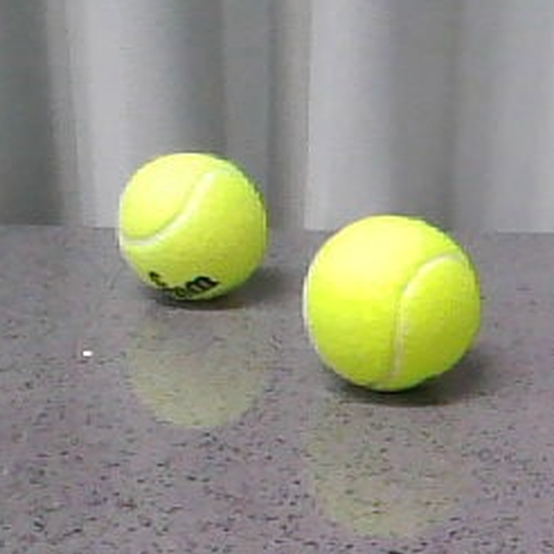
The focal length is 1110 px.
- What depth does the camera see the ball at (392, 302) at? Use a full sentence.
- From the viewpoint of this photo, the ball at (392, 302) is 39.9 cm away.
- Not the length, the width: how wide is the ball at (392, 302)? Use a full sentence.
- In reality, the ball at (392, 302) is 6.6 cm wide.
